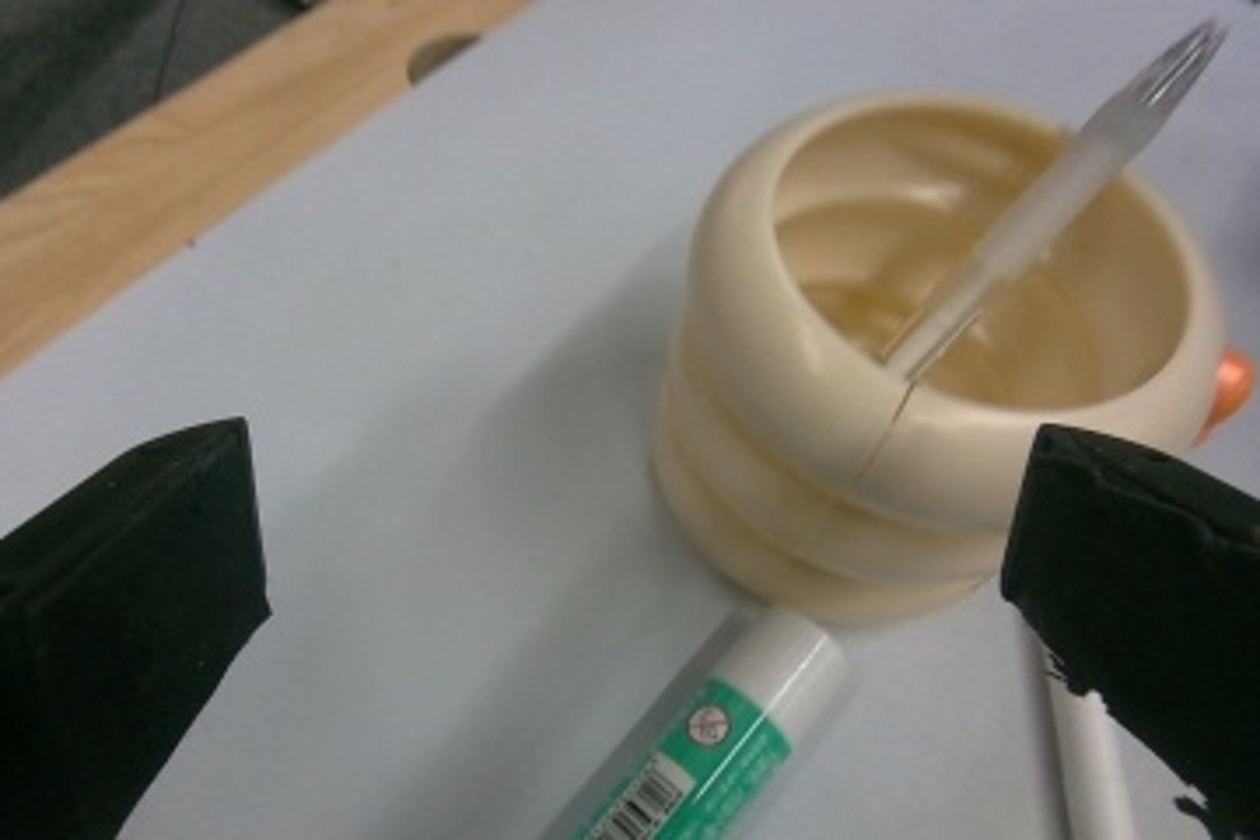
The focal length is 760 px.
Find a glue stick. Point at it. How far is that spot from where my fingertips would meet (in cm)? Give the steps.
Where the fingertips would meet: pixel (628, 435), depth ≈ 11.2 cm
Glue stick: pixel (764, 701), depth ≈ 17.3 cm
Ahead = object depth - fingertip depth = 17.3 - 11.2 = 6.1 cm
Right of the fingertips ≈ 3.7 cm
Down from the fingertips ≈ 6.2 cm
Straight-line distance = √(ahead² + right² + down²) = √(6.1² + 3.7² + 6.2²) = 9.5 cm
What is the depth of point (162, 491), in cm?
7.1
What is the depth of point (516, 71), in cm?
31.7
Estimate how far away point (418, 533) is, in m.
0.218
